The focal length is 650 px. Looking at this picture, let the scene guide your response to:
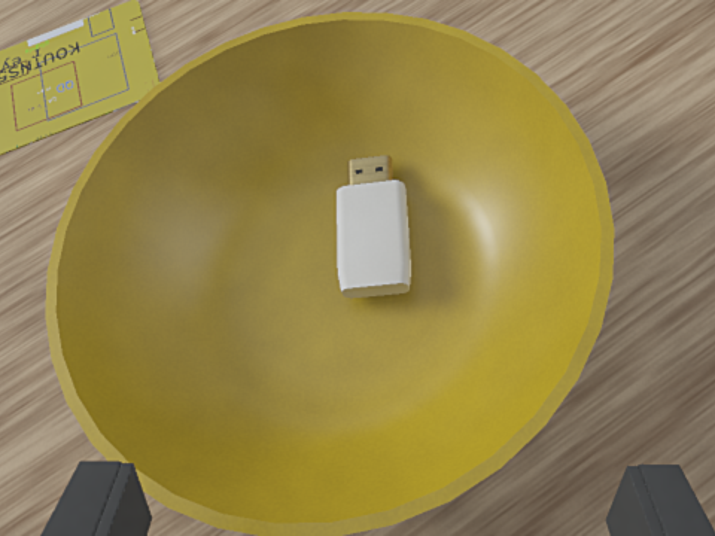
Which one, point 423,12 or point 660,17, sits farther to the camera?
point 423,12

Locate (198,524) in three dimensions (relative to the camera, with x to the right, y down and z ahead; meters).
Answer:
(-0.044, 0.071, 0.180)

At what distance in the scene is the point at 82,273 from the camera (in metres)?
0.18

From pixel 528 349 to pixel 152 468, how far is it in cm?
9.5

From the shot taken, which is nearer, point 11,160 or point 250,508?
point 250,508

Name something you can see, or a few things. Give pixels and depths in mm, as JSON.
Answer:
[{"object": "plug", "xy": [373, 231], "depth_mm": 191}, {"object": "card", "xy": [48, 85], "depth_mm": 260}, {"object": "bowl", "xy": [255, 310], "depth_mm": 199}]

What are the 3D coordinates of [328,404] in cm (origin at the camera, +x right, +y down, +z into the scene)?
(-0.8, 3.8, 18.3)

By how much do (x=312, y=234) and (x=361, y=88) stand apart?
0.05 meters

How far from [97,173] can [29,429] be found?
0.269 feet

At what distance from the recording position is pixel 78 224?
0.604 feet

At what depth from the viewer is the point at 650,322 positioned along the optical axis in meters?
0.18

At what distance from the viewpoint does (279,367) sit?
0.19 m

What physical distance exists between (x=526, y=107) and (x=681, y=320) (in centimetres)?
7.4

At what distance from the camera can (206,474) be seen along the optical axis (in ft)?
0.52

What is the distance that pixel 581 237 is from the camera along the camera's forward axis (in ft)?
0.52

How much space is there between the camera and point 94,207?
18.8 centimetres

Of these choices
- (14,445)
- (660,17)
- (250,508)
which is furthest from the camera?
(660,17)

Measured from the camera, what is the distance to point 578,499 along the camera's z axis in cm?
16.5
